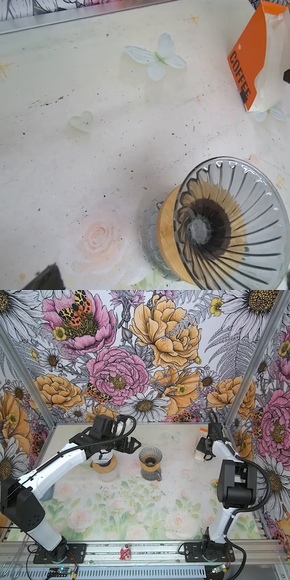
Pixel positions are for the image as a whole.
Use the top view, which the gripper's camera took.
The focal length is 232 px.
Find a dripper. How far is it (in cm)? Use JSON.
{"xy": [233, 231], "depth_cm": 24.2}
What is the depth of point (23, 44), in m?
0.361
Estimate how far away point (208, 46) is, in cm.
49.9
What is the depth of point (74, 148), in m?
0.332
